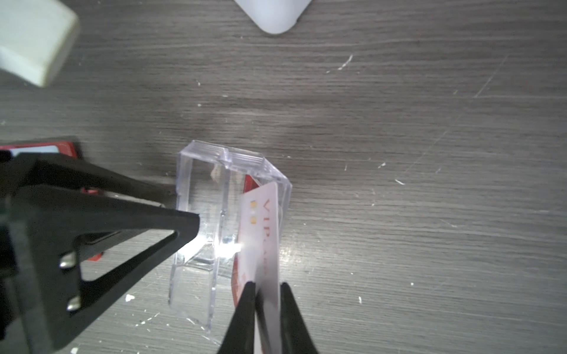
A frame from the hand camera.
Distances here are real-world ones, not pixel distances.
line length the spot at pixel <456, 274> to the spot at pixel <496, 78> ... 13 centimeters
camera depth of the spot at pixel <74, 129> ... 17 centimeters
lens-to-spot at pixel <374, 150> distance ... 14 centimeters
